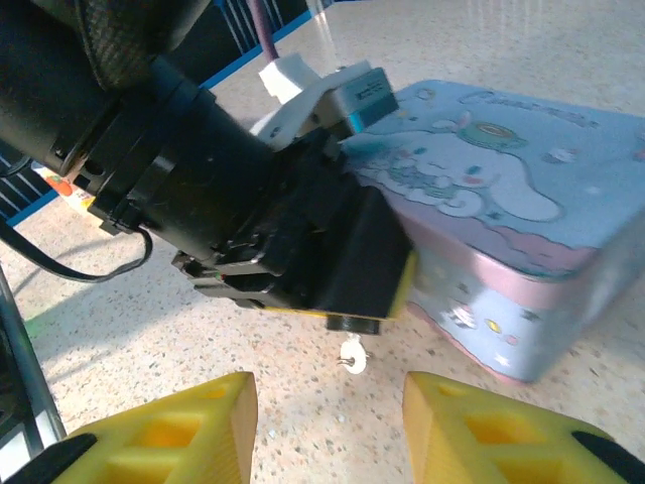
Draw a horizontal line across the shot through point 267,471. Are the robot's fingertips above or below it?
above
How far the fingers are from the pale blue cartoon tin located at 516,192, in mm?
127 mm
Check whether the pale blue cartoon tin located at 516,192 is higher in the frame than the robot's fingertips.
yes
